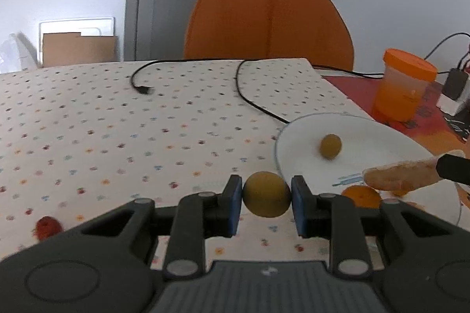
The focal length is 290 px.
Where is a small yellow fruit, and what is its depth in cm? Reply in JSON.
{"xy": [265, 191], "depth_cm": 13.5}
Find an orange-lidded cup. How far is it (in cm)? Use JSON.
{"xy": [407, 76], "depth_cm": 44.2}
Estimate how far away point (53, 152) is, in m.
0.243
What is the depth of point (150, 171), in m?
0.261
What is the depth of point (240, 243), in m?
0.215
